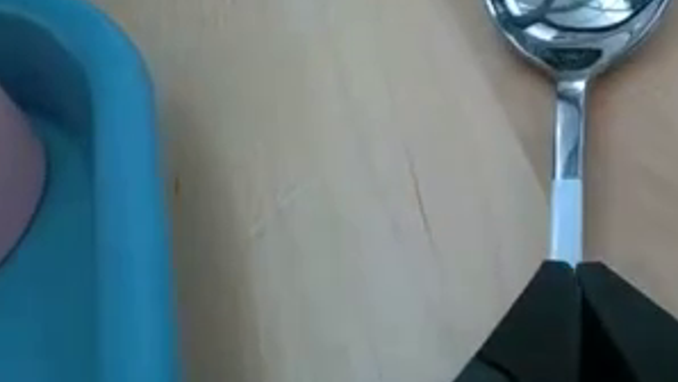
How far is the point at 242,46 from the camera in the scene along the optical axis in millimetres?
148

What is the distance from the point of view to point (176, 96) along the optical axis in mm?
146

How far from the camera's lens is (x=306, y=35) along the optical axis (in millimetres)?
144

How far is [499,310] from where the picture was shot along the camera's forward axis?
102mm

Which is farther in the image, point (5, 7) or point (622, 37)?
point (5, 7)

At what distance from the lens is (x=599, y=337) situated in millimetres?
81

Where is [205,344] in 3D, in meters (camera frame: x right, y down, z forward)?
(-0.019, 0.022, 0.115)

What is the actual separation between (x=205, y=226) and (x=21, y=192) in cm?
4.1

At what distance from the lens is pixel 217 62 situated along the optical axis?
0.484 feet

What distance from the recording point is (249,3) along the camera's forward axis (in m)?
0.154

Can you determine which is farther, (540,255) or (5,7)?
(5,7)

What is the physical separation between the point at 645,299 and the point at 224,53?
3.73 inches

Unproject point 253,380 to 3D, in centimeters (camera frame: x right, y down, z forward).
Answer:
(-1.1, 2.7, 10.9)

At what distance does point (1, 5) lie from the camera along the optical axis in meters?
0.146

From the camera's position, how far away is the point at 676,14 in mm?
116

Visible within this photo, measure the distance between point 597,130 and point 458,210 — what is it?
0.026 metres

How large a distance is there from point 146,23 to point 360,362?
3.56 inches

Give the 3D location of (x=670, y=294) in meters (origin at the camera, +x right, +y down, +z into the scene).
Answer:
(0.045, 0.014, 0.094)

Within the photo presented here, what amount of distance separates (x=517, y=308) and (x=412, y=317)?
0.021 metres
